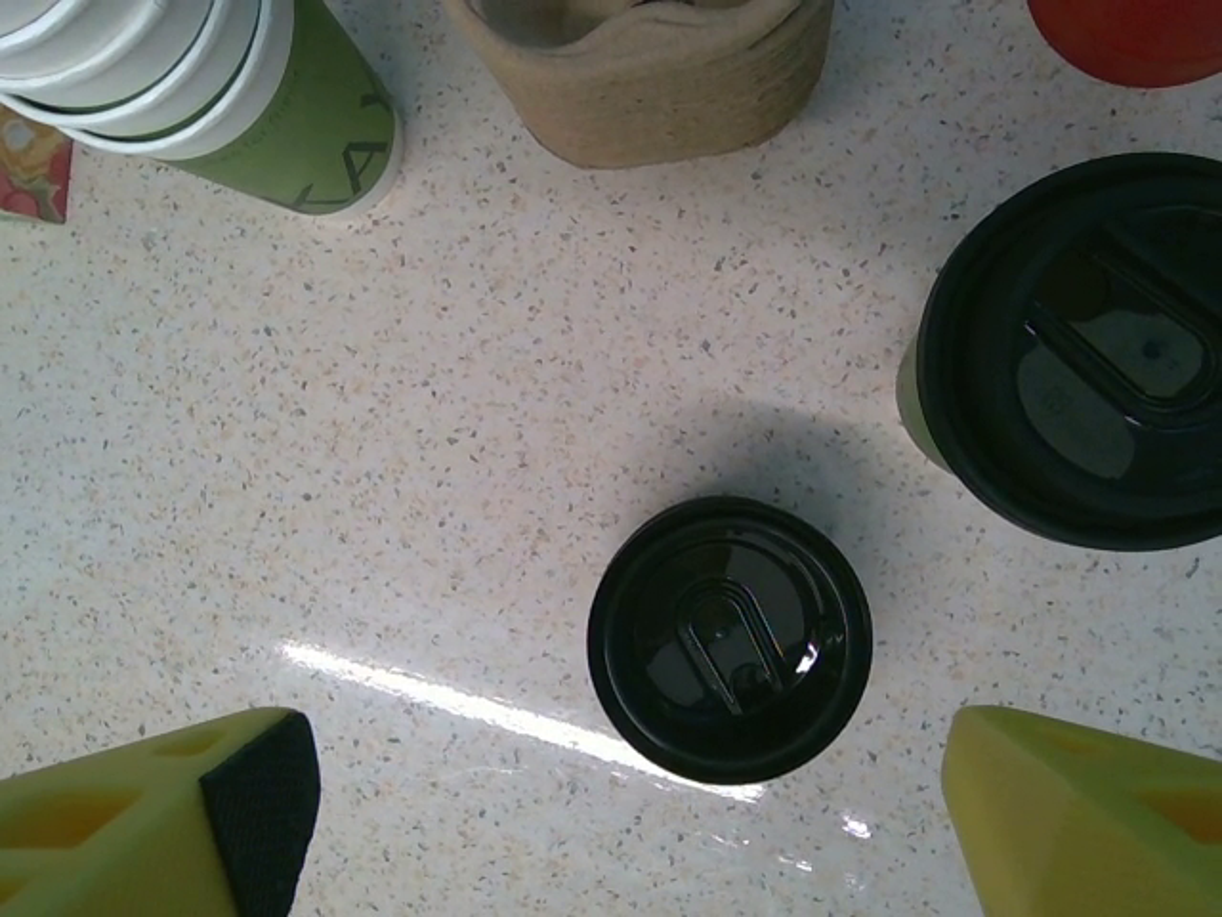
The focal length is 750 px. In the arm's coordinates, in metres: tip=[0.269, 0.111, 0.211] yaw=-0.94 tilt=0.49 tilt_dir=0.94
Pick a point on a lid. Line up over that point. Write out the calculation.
Lid: at (732, 644)
Spot straight below the gripper: (698, 572)
Error right in the picture ≈ 0.011 m
Error up in the picture ≈ -0.024 m
Picture right, in the arm's axes = (cos(yaw), sin(yaw)) = (cos(-0.94), sin(-0.94)) = (0.590, -0.808)
Picture up, in the arm's axes = (-sin(yaw), cos(yaw)) = (0.808, 0.590)
Move = error right × picture right + error up × picture up = 0.011 × (0.590, -0.808) + (-0.024) × (0.808, 0.590) = (-0.013, -0.023) m
Goal = tip + move = (0.269, 0.111) + (-0.013, -0.023) = (0.256, 0.088) m
Length of the move = √((-0.013)² + (-0.023)²) = 0.026 m
Lined up to begin with (within 0.02 m)? 0.026 ≥ 0.02, so no
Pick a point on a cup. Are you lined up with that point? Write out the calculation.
Cup: at (197, 81)
Spot straight below the gripper: (698, 572)
Error right in the picture ≈ -0.124 m
Error up in the picture ≈ 0.137 m
Picture right, in the arm's axes = (cos(yaw), sin(yaw)) = (cos(-0.94), sin(-0.94)) = (0.590, -0.808)
Picture up, in the arm's axes = (-sin(yaw), cos(yaw)) = (0.808, 0.590)
Move = error right × picture right + error up × picture up = -0.124 × (0.590, -0.808) + 0.137 × (0.808, 0.590) = (0.038, 0.181) m
Goal = tip + move = (0.269, 0.111) + (0.038, 0.181) = (0.307, 0.292) m
Length of the move = √(0.038² + 0.181²) = 0.185 m
Lined up (within 0.02 m)? 0.185 ≥ 0.02, so no
